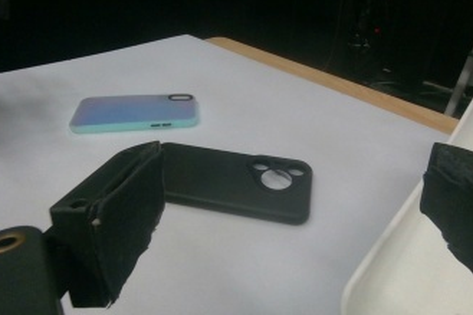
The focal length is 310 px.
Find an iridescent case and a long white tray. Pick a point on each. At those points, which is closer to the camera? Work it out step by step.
Iridescent case: pixel (135, 112), depth ≈ 38.4 cm
Long white tray: pixel (416, 258), depth ≈ 23.7 cm
Depths: 23.7 < 38.4
Closer: long white tray
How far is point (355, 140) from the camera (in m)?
0.372
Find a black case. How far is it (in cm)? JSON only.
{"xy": [237, 180], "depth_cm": 29.0}
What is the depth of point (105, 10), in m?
1.026
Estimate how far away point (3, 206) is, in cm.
26.5
